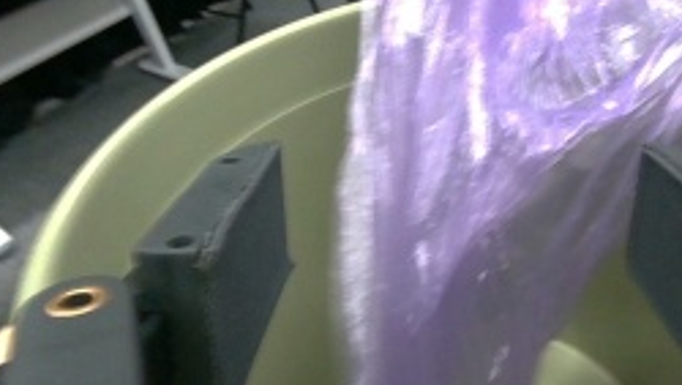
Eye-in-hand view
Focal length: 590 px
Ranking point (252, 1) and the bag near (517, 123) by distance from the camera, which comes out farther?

point (252, 1)

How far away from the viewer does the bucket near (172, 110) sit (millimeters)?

approx. 208 mm

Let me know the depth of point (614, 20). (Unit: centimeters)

approx. 14.2 cm

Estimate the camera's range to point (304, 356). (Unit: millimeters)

approx. 286 mm

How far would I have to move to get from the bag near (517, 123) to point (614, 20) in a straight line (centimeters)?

approx. 4.5 cm

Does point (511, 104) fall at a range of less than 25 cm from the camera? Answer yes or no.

yes

